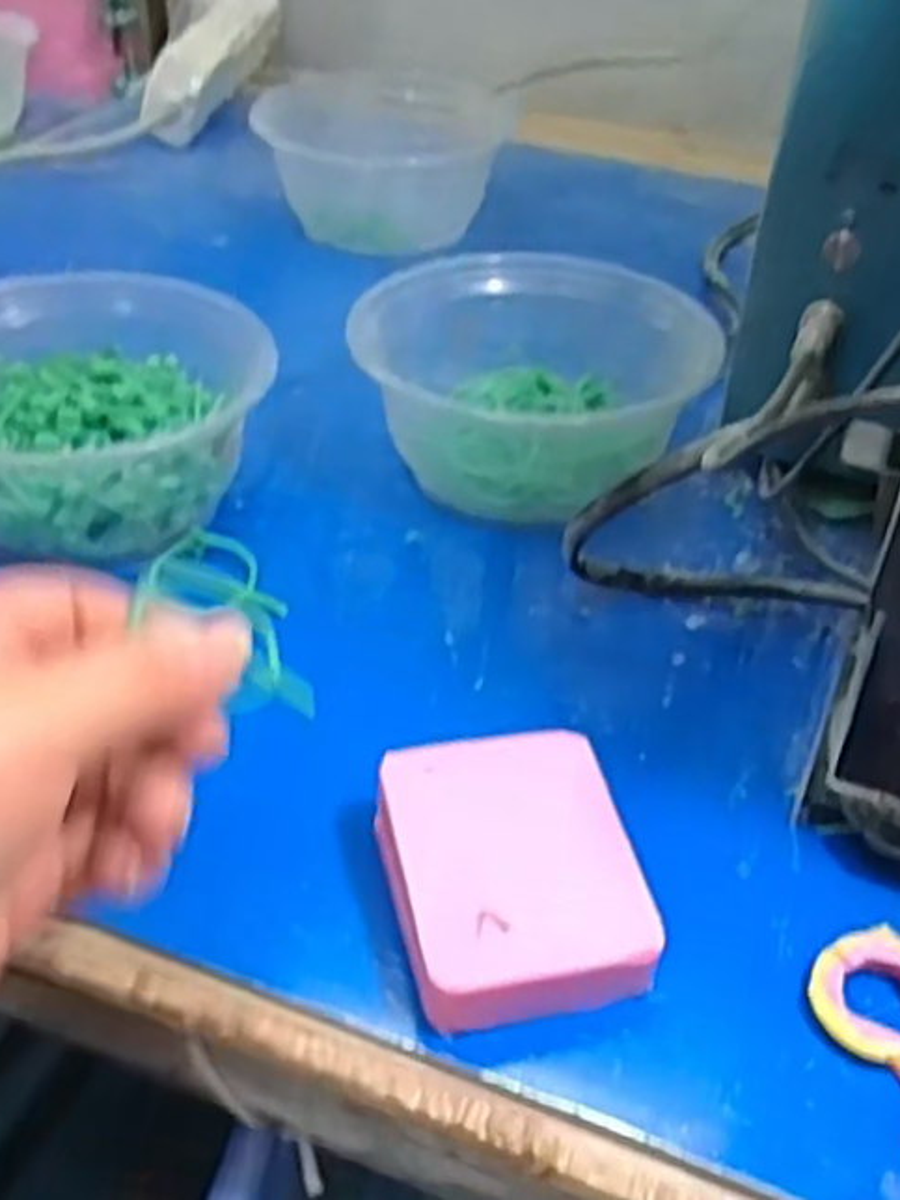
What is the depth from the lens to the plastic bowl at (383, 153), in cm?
67.5
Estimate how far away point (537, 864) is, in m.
0.301
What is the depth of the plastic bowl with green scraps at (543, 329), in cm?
48.1
